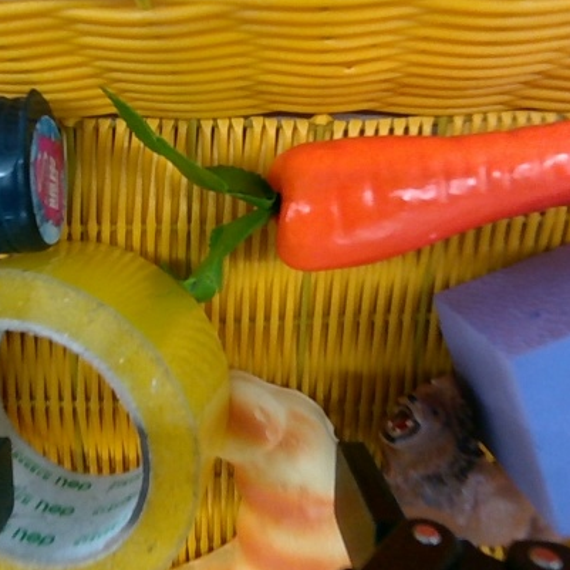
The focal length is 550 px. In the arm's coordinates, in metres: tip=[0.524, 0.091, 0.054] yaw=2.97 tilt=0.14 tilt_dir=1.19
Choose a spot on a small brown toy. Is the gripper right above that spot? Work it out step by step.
Small brown toy: pixel (441, 458)
Going straight down, the gripper lands at: (178, 454)
Error right in the picture ≈ 0.090 m
Error up in the picture ≈ -0.019 m
Picture right, in the arm's axes = (cos(yaw), sin(yaw)) = (cos(2.97), sin(2.97)) = (-0.985, 0.171)
Picture up, in the arm's axes = (-sin(yaw), cos(yaw)) = (-0.171, -0.985)
Move = error right × picture right + error up × picture up = 0.090 × (-0.985, 0.171) + (-0.019) × (-0.171, -0.985) = (-0.085, 0.034) m
New position = tip + move = (0.524, 0.091) + (-0.085, 0.034) = (0.439, 0.125) m
Length of the move = √((-0.085)² + 0.034²) = 0.092 m
Lined up (within 0.02 m)? 0.092 ≥ 0.02, so no
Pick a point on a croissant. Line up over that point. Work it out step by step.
Croissant: pixel (282, 478)
Going straight down, the gripper lands at: (178, 454)
Error right in the picture ≈ 0.033 m
Error up in the picture ≈ -0.023 m
Picture right, in the arm's axes = (cos(yaw), sin(yaw)) = (cos(2.97), sin(2.97)) = (-0.985, 0.171)
Picture up, in the arm's axes = (-sin(yaw), cos(yaw)) = (-0.171, -0.985)
Move = error right × picture right + error up × picture up = 0.033 × (-0.985, 0.171) + (-0.023) × (-0.171, -0.985) = (-0.029, 0.028) m
New position = tip + move = (0.524, 0.091) + (-0.029, 0.028) = (0.495, 0.119) m
Length of the move = √((-0.029)² + 0.028²) = 0.040 m
Lined up to begin with (within 0.02 m)? 0.040 ≥ 0.02, so no
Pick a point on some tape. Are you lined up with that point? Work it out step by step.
Tape: pixel (40, 395)
Going straight down, the gripper lands at: (178, 454)
Error right in the picture ≈ -0.058 m
Error up in the picture ≈ -0.009 m (measured in the arm's xy plane; from this camera angle, the point appears above the landing spot)
Picture right, in the arm's axes = (cos(yaw), sin(yaw)) = (cos(2.97), sin(2.97)) = (-0.985, 0.171)
Picture up, in the arm's axes = (-sin(yaw), cos(yaw)) = (-0.171, -0.985)
Move = error right × picture right + error up × picture up = -0.058 × (-0.985, 0.171) + (-0.009) × (-0.171, -0.985) = (0.059, -0.001) m
New position = tip + move = (0.524, 0.091) + (0.059, -0.001) = (0.583, 0.090) m
Length of the move = √(0.059² + (-0.001)²) = 0.059 m
Lined up (within 0.02 m)? 0.059 ≥ 0.02, so no
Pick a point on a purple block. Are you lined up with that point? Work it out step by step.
Purple block: pixel (567, 367)
Going straight down, the gripper lands at: (178, 454)
Error right in the picture ≈ 0.110 m
Error up in the picture ≈ 0.028 m
Picture right, in the arm's axes = (cos(yaw), sin(yaw)) = (cos(2.97), sin(2.97)) = (-0.985, 0.171)
Picture up, in the arm's axes = (-sin(yaw), cos(yaw)) = (-0.171, -0.985)
Move = error right × picture right + error up × picture up = 0.110 × (-0.985, 0.171) + 0.028 × (-0.171, -0.985) = (-0.113, -0.009) m
New position = tip + move = (0.524, 0.091) + (-0.113, -0.009) = (0.411, 0.082) m
Length of the move = √((-0.113)² + (-0.009)²) = 0.113 m
Lined up (within 0.02 m)? 0.113 ≥ 0.02, so no
